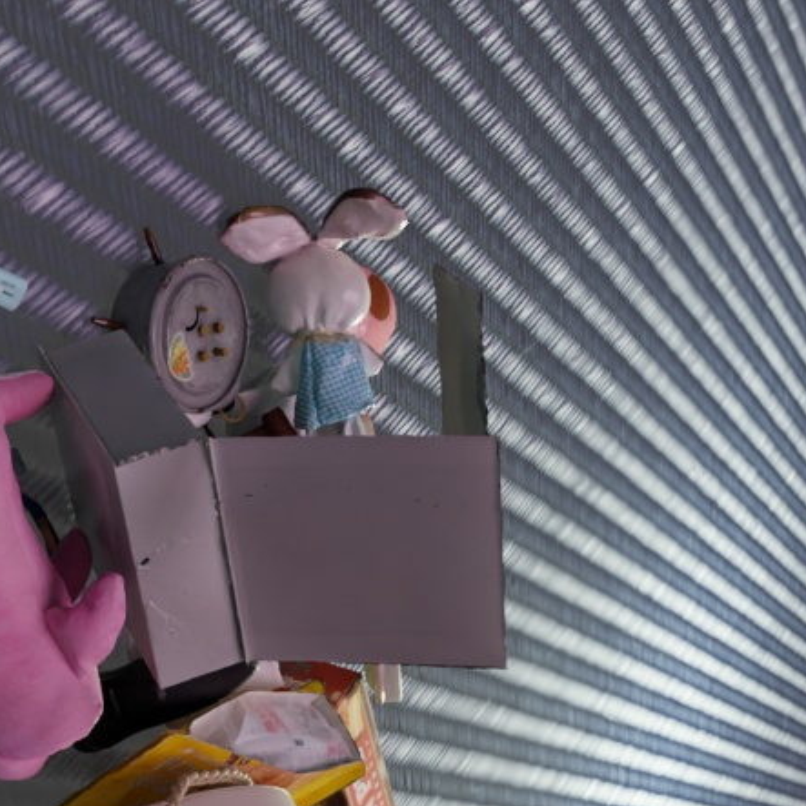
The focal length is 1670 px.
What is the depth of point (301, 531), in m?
0.90
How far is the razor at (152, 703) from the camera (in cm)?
112.7
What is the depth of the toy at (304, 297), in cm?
122.6
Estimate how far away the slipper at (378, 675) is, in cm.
131.7
